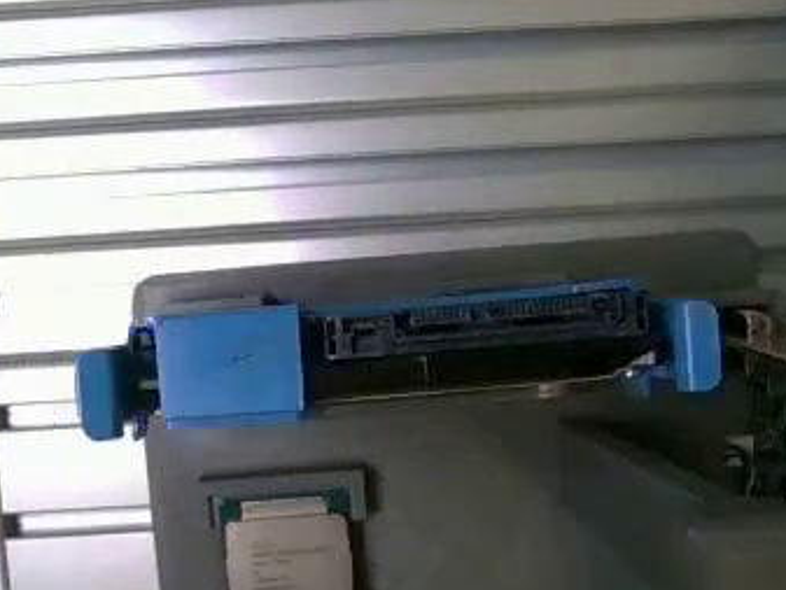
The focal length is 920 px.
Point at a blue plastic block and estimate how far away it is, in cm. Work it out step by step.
Location: (229, 362)
Endpoints: (159, 373), (299, 362)
Span in pixels = √((299 − 159)² + (373 − 362)²) = 140 px
Real span ≈ 2.5 cm
Distance = focal length × real span ÷ span in pixels = 920 × 2.5 ÷ 140 = 16.4 cm
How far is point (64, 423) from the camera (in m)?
0.32
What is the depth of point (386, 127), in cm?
31.3
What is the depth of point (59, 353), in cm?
32.0
